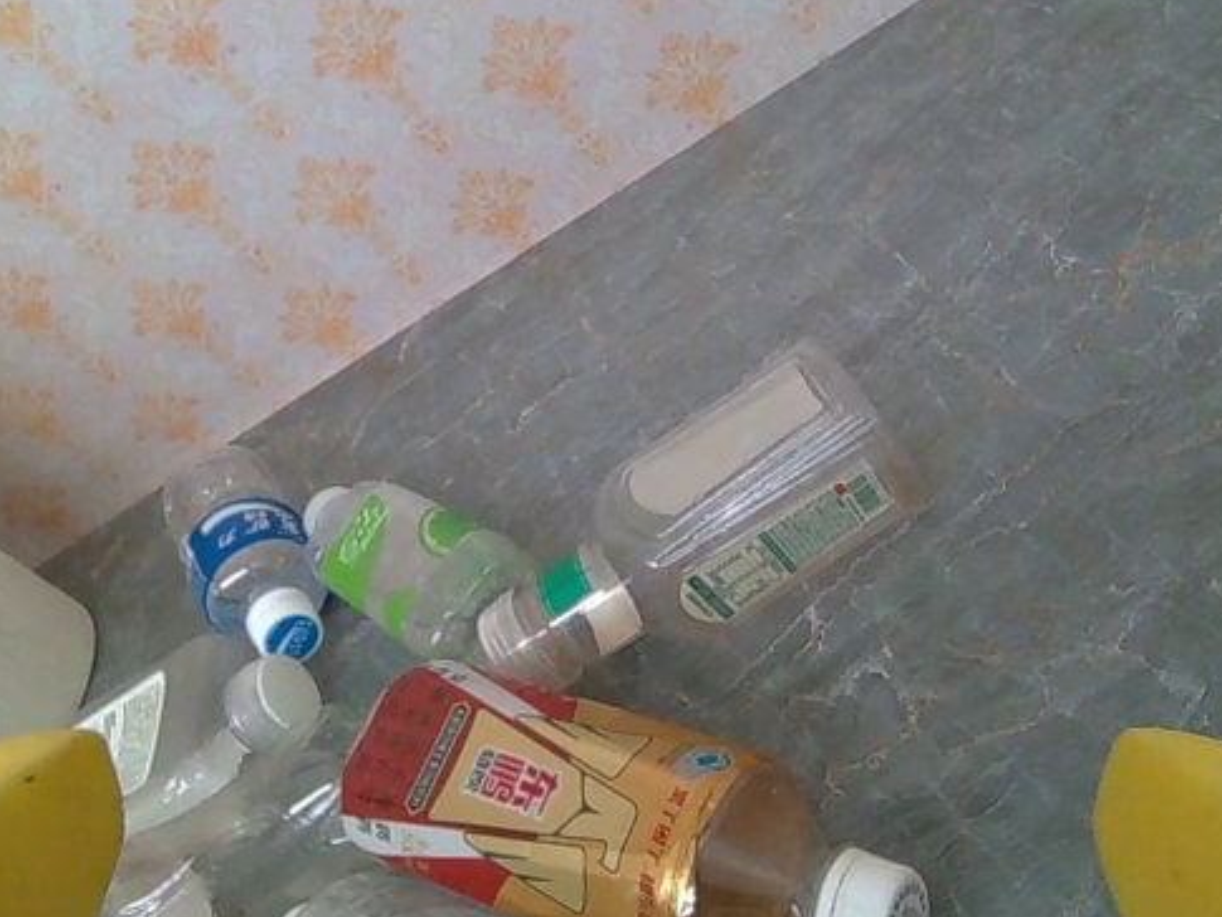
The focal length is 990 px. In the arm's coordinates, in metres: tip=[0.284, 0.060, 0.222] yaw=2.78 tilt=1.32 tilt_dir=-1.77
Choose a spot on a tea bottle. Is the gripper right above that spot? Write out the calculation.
Tea bottle: at (595, 817)
Spot straight below the gripper: below the image
Gap right in the image ≈ -0.097 m
Gap up in the image ≈ 0.072 m
Image right, in the arm's axes = (cos(yaw), sin(yaw)) = (cos(2.78), sin(2.78)) = (-0.935, 0.354)
Image up, in the arm's axes = (-sin(yaw), cos(yaw)) = (-0.354, -0.935)
Move = gap right × image right + gap up × image up = -0.097 × (-0.935, 0.354) + 0.072 × (-0.354, -0.935) = (0.065, -0.102) m
New position = tip + move = (0.284, 0.060) + (0.065, -0.102) = (0.349, -0.042) m
Distance to move = √(0.065² + (-0.102)²) = 0.121 m
Lined up (within 0.02 m)? 0.121 ≥ 0.02, so no
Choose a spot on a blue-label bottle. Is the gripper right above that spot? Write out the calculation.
Blue-label bottle: at (243, 537)
Spot straight below the gripper: below the image
Gap right in the image ≈ -0.301 m
Gap up in the image ≈ 0.259 m
Image right, in the arm's axes = (cos(yaw), sin(yaw)) = (cos(2.78), sin(2.78)) = (-0.935, 0.354)
Image up, in the arm's axes = (-sin(yaw), cos(yaw)) = (-0.354, -0.935)
Move = gap right × image right + gap up × image up = -0.301 × (-0.935, 0.354) + 0.259 × (-0.354, -0.935) = (0.190, -0.349) m
New position = tip + move = (0.284, 0.060) + (0.190, -0.349) = (0.474, -0.289) m
Distance to move = √(0.190² + (-0.349)²) = 0.397 m
Lined up (within 0.02 m)? 0.397 ≥ 0.02, so no
